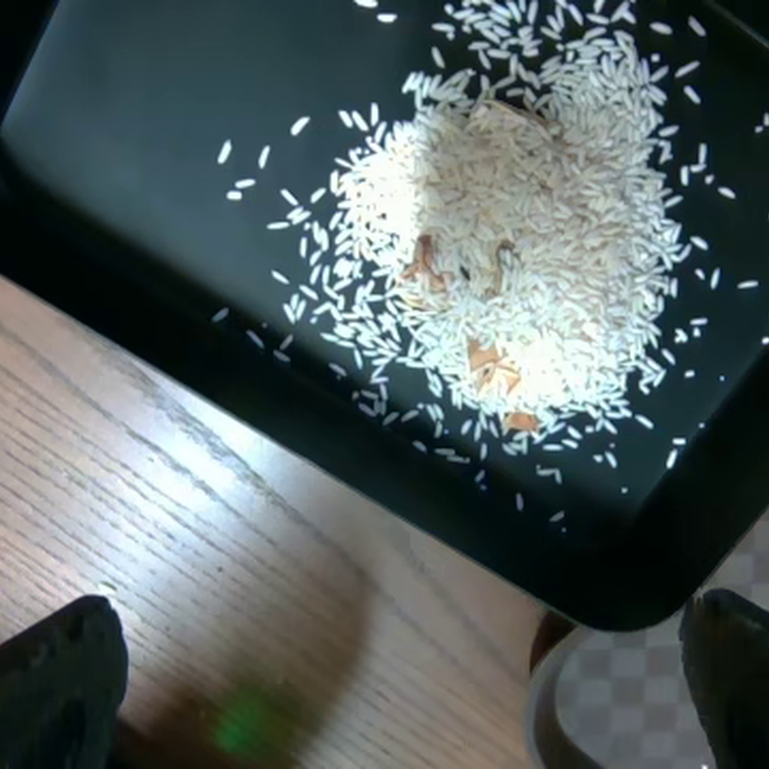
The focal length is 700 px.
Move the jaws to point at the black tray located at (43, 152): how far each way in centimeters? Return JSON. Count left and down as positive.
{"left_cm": 11, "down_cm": -4}
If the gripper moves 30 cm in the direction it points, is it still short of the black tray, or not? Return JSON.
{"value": false}
